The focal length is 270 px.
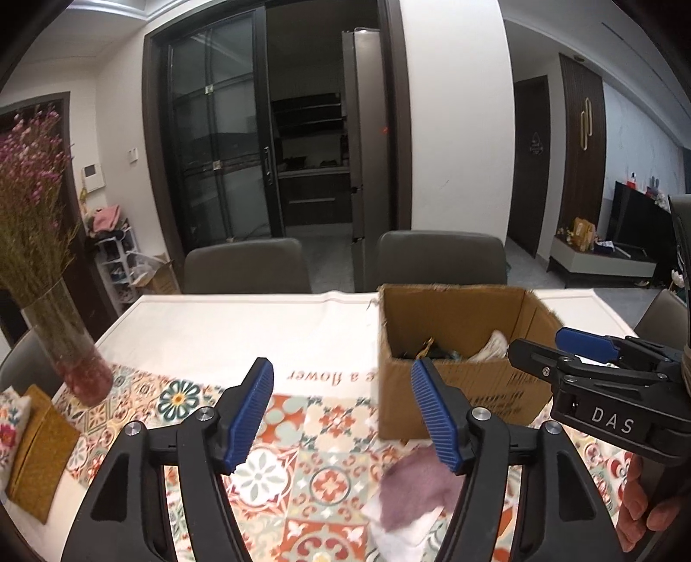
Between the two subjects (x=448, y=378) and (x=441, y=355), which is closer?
(x=448, y=378)

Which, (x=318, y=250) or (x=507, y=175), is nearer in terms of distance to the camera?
(x=507, y=175)

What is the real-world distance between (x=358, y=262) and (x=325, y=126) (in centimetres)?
228.4

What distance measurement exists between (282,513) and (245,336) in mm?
356

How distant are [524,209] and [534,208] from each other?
0.766 ft

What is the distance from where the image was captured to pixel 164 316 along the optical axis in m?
0.58

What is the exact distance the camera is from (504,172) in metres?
1.12

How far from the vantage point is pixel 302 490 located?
9.93 inches

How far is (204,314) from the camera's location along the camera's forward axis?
0.58m

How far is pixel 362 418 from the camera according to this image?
1.124 feet

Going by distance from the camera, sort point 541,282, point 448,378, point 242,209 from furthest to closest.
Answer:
point 541,282
point 242,209
point 448,378

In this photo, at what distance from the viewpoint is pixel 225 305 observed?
61.6cm

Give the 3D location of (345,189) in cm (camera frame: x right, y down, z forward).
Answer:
(3.5, -128.7, 308.4)

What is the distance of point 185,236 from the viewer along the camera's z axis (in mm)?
1565

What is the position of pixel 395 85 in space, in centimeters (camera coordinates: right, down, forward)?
(25.5, -99.4, 96.3)

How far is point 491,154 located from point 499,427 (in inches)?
57.78

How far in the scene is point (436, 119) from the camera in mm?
1033

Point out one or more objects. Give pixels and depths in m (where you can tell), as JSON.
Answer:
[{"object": "mauve cloth", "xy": [415, 489], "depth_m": 0.223}, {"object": "mustard cushion", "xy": [39, 458]}]
